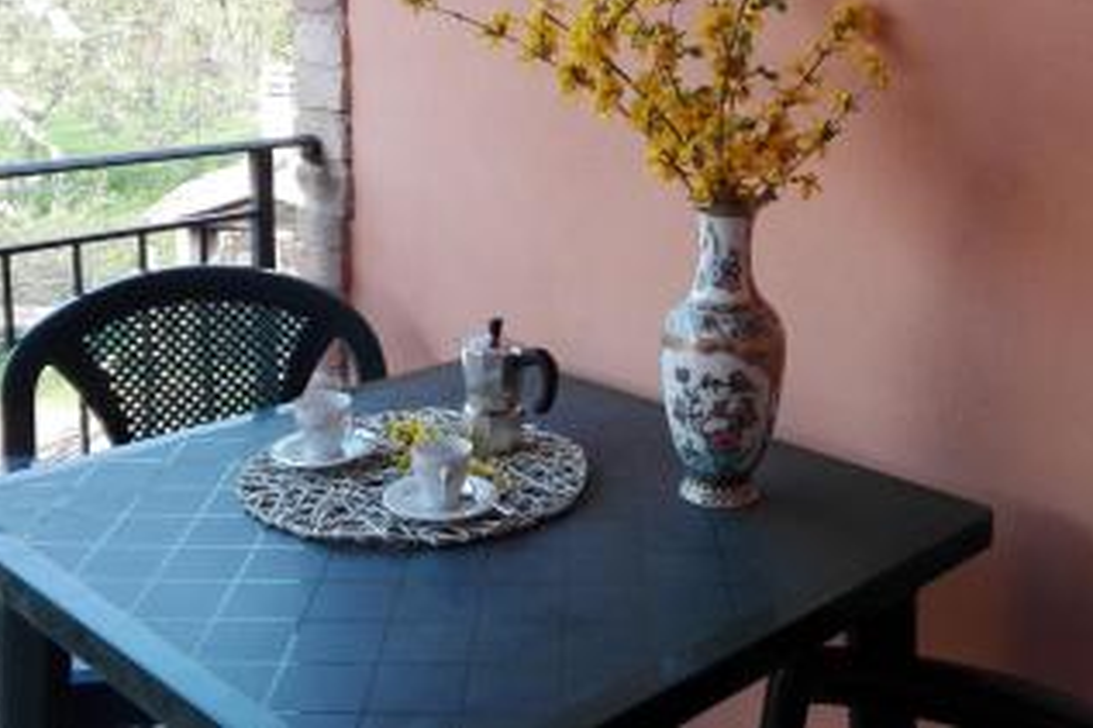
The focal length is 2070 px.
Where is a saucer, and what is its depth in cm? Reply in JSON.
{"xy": [422, 512], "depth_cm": 211.1}
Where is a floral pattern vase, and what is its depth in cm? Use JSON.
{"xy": [722, 367], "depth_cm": 211.3}
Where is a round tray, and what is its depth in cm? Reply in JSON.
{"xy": [367, 477], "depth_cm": 222.1}
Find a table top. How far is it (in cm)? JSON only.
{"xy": [470, 605], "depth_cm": 195.0}
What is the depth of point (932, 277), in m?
2.271
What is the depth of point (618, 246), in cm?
259.3
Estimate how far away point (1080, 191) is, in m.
2.129
